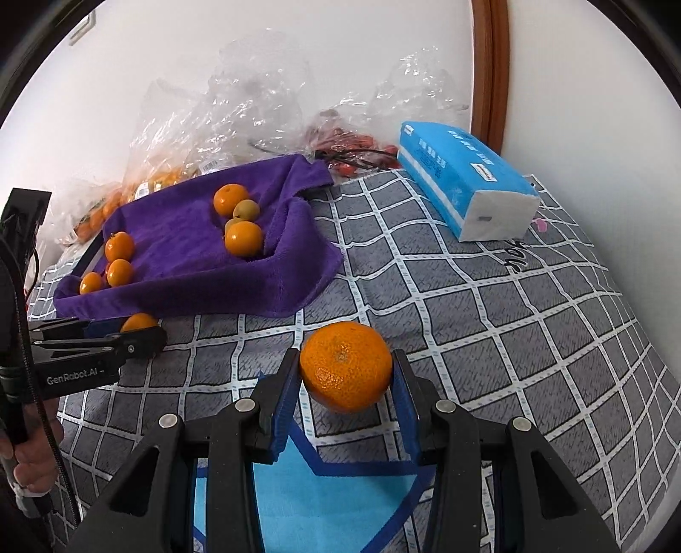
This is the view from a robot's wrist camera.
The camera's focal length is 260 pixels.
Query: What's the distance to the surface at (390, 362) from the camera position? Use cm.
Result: The depth is 10.6cm.
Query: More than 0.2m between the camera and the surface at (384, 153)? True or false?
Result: True
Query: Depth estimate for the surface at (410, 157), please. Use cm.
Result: 25.6cm, roughly.
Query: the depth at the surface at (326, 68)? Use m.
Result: About 0.328m.
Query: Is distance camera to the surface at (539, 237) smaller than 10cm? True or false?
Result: False
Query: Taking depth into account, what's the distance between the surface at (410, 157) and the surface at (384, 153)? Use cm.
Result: roughly 7.2cm
